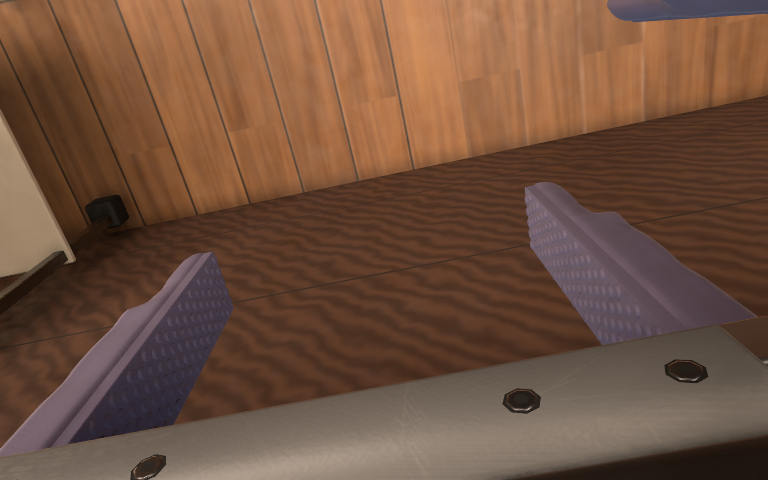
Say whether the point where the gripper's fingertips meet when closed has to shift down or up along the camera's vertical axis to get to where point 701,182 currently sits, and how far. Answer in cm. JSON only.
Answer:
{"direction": "up", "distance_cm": 9.9}

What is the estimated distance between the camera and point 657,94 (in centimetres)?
121.8

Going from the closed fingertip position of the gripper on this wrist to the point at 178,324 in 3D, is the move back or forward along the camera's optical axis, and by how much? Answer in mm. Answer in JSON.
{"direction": "back", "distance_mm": 37}

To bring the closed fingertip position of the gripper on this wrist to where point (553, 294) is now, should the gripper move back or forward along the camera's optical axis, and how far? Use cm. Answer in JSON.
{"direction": "forward", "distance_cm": 47.0}

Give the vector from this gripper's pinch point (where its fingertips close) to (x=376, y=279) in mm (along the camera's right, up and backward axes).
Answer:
(-8, -57, -607)

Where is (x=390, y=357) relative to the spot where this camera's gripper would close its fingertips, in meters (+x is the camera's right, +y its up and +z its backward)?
(0.012, -0.134, -0.422)

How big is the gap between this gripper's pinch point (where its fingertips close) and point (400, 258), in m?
0.656

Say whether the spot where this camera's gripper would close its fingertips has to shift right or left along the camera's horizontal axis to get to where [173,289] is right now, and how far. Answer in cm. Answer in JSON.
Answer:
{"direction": "left", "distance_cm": 6.0}

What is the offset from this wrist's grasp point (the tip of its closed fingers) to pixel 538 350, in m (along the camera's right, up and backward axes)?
(0.172, -0.117, -0.379)

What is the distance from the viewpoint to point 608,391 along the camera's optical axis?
0.065 metres

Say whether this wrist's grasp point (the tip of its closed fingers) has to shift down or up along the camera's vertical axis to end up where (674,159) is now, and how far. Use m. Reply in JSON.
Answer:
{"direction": "up", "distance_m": 0.156}

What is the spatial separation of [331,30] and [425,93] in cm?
25.3

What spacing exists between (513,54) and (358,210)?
507mm

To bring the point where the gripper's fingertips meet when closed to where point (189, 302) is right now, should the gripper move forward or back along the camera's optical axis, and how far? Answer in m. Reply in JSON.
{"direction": "back", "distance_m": 0.029}

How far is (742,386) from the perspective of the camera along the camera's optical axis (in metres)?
0.061

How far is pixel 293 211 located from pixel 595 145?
0.691 m

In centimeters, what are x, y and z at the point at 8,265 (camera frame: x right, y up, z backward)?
(-77.7, -5.3, -107.1)

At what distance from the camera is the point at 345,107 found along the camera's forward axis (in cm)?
121.6

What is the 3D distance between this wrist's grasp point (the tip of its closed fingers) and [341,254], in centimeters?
72.2

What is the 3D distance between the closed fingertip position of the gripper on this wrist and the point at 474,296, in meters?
0.525
